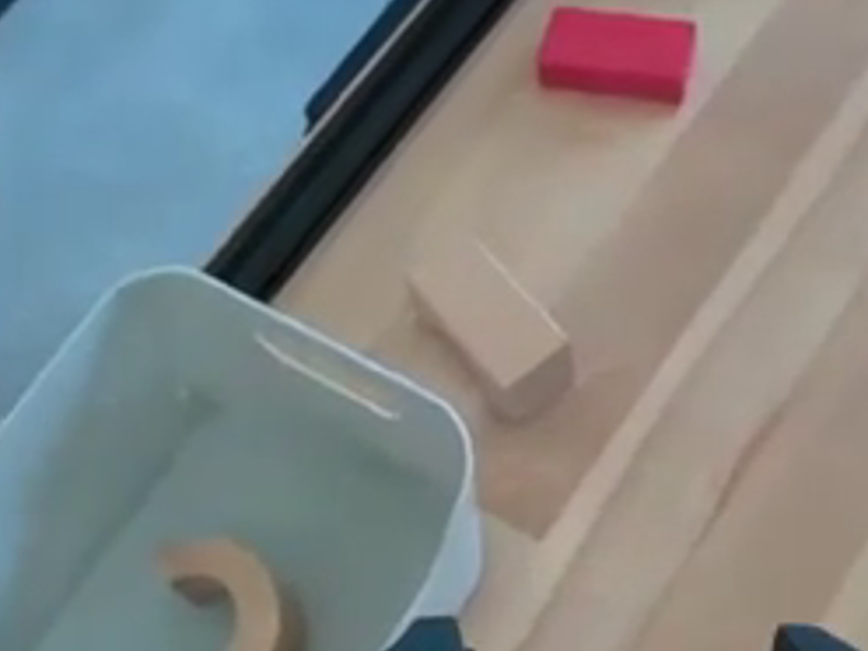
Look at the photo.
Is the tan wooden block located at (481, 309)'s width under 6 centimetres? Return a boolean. true
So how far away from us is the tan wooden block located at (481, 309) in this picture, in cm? 40.4 centimetres
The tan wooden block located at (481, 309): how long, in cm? 6.6 centimetres
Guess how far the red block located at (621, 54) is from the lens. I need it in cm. 45.8 centimetres
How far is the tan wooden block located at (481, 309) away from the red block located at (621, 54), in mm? 136 millimetres
